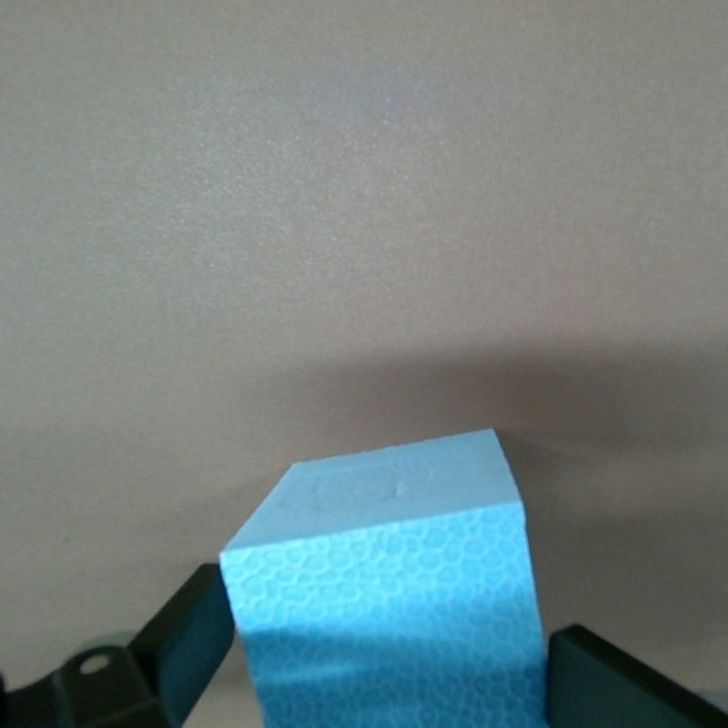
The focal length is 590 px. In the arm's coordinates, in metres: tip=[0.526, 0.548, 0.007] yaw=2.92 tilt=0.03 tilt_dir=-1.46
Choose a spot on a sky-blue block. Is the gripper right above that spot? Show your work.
Sky-blue block: at (378, 575)
Spot straight below the gripper: (409, 580)
Error right in the image ≈ -0.003 m
Error up in the image ≈ 0.022 m
Image right, in the arm's axes = (cos(yaw), sin(yaw)) = (cos(2.92), sin(2.92)) = (-0.976, 0.220)
Image up, in the arm's axes = (-sin(yaw), cos(yaw)) = (-0.220, -0.976)
Move = error right × image right + error up × image up = -0.003 × (-0.976, 0.220) + 0.022 × (-0.220, -0.976) = (-0.002, -0.022) m
Goal = tip + move = (0.526, 0.548) + (-0.002, -0.022) = (0.524, 0.526) m
Distance to move = √((-0.002)² + (-0.022)²) = 0.022 m
Lined up (within 0.02 m)? 0.022 ≥ 0.02, so no
